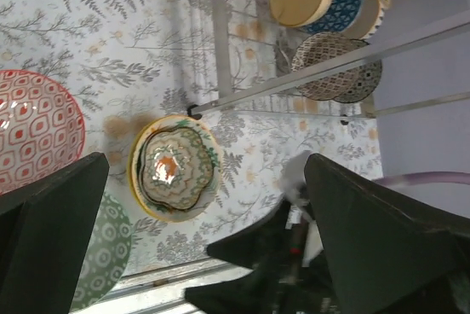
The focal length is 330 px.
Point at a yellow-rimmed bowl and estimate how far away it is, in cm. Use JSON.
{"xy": [169, 215], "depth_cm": 37.7}
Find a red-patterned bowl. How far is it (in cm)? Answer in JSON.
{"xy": [11, 128], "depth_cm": 34.2}
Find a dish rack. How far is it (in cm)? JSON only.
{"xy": [282, 44], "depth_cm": 63.0}
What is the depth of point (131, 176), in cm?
35.2
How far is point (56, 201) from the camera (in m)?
0.10
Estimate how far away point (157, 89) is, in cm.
46.0
